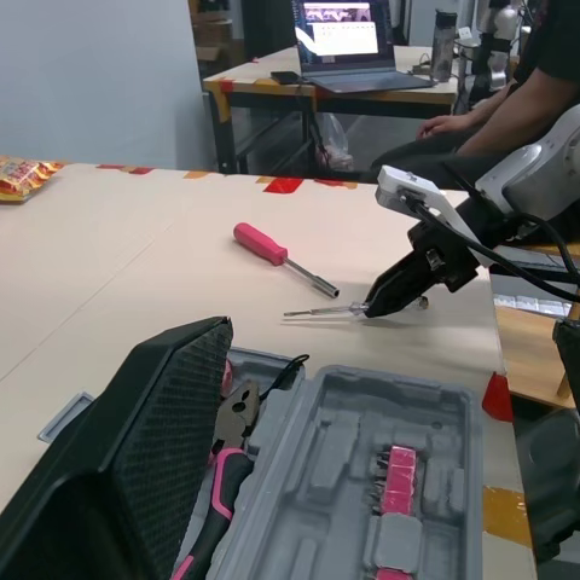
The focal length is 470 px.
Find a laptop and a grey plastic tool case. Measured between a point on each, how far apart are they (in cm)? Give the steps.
Laptop: pixel (363, 36), depth ≈ 130.6 cm
Grey plastic tool case: pixel (306, 525), depth ≈ 26.5 cm
Offset across the image ≈ 84.1 cm
Depth offset = 130.6 - 26.5 = 104.1 cm
Distance = √(offset across the image² + depth offset²) = √(84.1² + 104.1²) = 133.8 cm
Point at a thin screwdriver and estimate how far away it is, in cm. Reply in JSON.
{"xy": [247, 235], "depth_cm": 53.9}
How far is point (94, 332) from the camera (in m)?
0.41
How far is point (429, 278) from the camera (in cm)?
40.1
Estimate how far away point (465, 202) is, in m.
0.40
